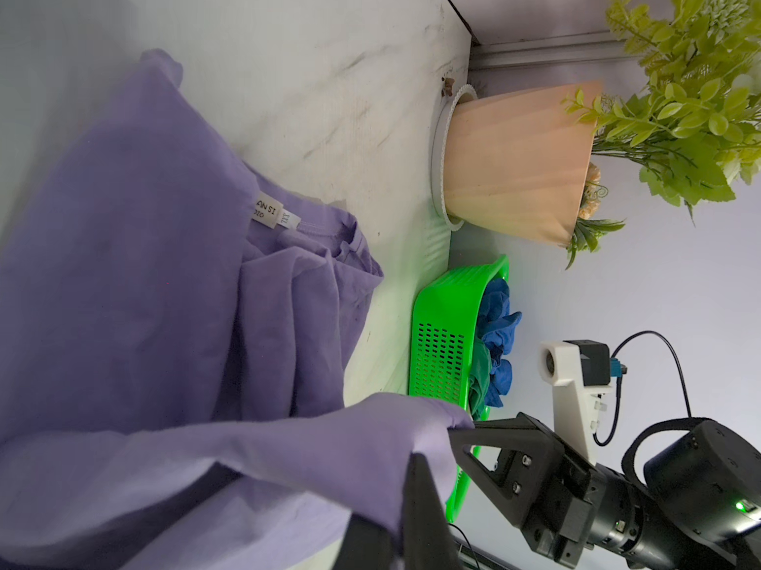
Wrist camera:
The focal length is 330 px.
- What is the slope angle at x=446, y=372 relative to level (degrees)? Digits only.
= 78
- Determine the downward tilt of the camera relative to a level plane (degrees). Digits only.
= 27
